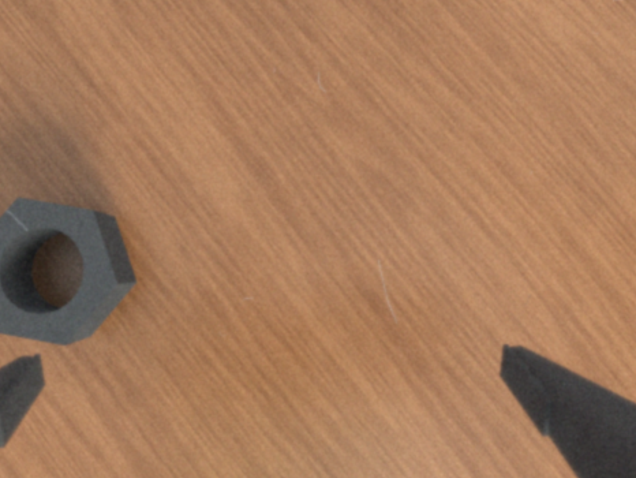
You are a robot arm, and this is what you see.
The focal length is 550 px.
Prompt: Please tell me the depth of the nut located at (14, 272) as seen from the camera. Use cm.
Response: 15.9 cm

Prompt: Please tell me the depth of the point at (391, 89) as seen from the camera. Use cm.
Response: 18.0 cm

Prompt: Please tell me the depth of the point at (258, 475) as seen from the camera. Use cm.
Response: 17.1 cm

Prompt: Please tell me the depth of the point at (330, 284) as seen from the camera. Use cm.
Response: 17.5 cm

